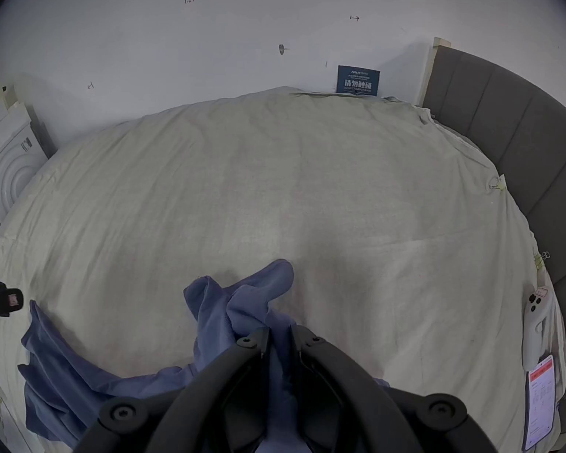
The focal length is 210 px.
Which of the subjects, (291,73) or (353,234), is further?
(291,73)

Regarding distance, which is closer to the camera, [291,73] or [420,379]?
[420,379]

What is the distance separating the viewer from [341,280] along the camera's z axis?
229 millimetres

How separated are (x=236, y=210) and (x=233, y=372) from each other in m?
0.255

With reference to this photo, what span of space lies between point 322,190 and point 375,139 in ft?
0.746

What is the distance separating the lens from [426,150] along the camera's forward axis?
15.35 inches

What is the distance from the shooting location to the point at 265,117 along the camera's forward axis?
51.6 cm

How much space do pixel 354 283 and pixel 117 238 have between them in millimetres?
367

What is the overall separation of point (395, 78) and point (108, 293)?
3.641ft

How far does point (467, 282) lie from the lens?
0.204m

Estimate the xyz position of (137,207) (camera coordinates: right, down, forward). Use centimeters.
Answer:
(-26.6, -3.9, 32.2)

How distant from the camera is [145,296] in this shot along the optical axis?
8.78 inches

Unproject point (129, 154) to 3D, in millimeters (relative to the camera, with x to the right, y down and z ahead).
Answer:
(-431, -210, 466)

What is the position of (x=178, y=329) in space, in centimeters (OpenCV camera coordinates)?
(-12.0, 11.5, 20.1)

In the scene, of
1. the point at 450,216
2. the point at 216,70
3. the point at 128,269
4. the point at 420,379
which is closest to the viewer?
the point at 420,379

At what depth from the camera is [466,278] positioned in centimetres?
20.8

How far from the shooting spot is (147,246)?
269mm

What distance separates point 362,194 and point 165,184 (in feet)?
1.151

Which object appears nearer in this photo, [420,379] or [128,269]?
[420,379]

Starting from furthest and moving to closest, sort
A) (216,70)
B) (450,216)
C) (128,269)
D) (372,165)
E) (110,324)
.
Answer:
(216,70) > (372,165) > (450,216) > (128,269) > (110,324)

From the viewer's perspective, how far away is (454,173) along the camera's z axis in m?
0.331

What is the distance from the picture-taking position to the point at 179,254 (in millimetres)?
260

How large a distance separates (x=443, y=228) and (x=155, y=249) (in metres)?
0.427
